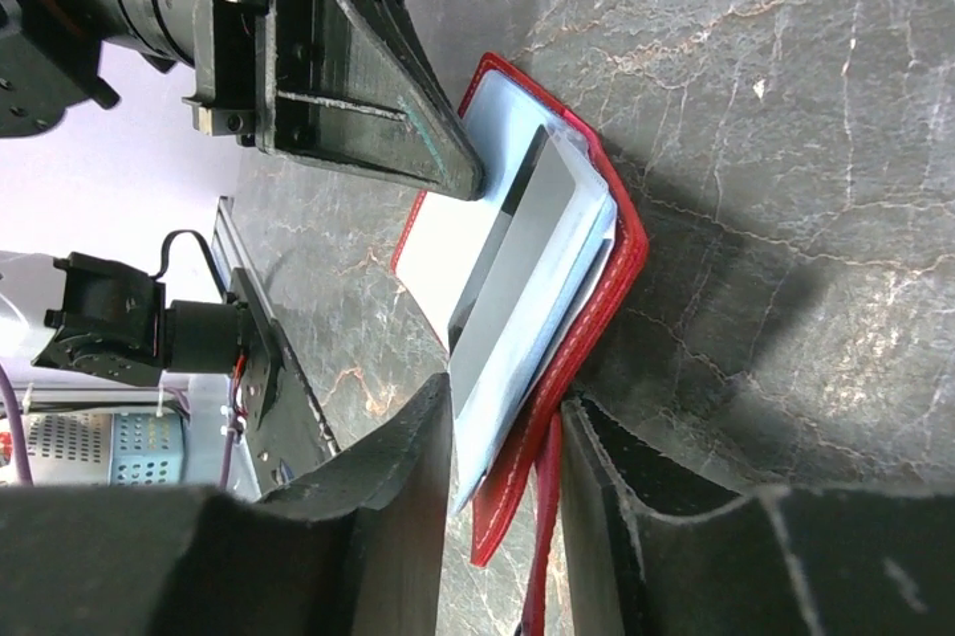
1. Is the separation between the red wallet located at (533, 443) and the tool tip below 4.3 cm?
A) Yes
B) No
A)
